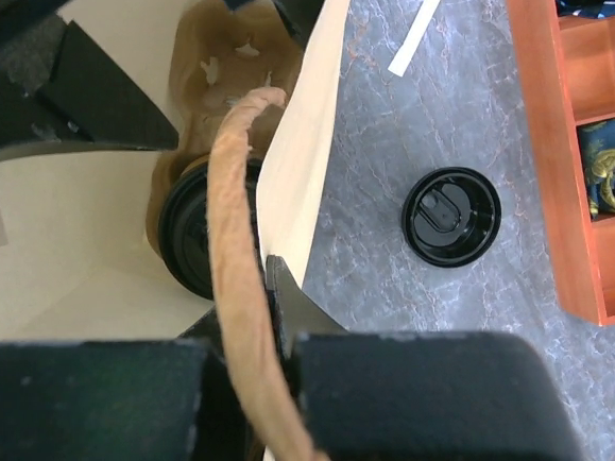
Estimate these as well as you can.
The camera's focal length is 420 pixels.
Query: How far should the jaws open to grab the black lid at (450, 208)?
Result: about 0.090 meters
